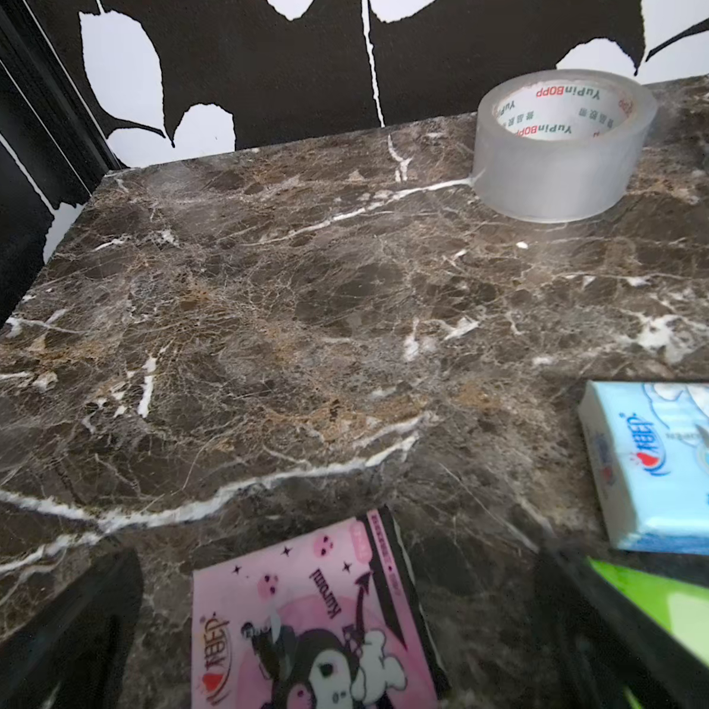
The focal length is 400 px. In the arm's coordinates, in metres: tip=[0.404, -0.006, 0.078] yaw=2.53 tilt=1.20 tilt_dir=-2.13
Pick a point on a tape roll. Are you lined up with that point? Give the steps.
Tape roll: at (563, 122)
Going straight down, the gripper lands at: (360, 601)
Offset right in the image: about 0.157 m
Offset up in the image: about 0.271 m
Image right, in the arm's axes = (cos(yaw), sin(yaw)) = (cos(2.53), sin(2.53)) = (-0.819, 0.574)
Image up, in the arm's axes = (-sin(yaw), cos(yaw)) = (-0.574, -0.819)
Move = offset right * image right + offset up * image up = 0.157 * (-0.819, 0.574) + 0.271 * (-0.574, -0.819) = (-0.284, -0.132) m
Target = tip + move = (0.404, -0.006) + (-0.284, -0.132) = (0.120, -0.138) m
Distance to move = sqrt((-0.284)^2 + (-0.132)^2) = 0.313 m
Lined up (within 0.02 m)? 0.313 >= 0.02, so no
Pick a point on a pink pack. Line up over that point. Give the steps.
Pink pack: at (310, 628)
Going straight down, the gripper lands at: (360, 601)
Offset right in the image: about -0.015 m
Offset up in the image: about -0.006 m
Image right, in the arm's axes = (cos(yaw), sin(yaw)) = (cos(2.53), sin(2.53)) = (-0.819, 0.574)
Image up, in the arm's axes = (-sin(yaw), cos(yaw)) = (-0.574, -0.819)
Move = offset right * image right + offset up * image up = -0.015 * (-0.819, 0.574) + (-0.006) * (-0.574, -0.819) = (0.016, -0.004) m
Target = tip + move = (0.404, -0.006) + (0.016, -0.004) = (0.420, -0.010) m
Distance to move = sqrt(0.016^2 + (-0.004)^2) = 0.016 m
Lined up before the move (within 0.02 m)? 0.016 < 0.02, so yes
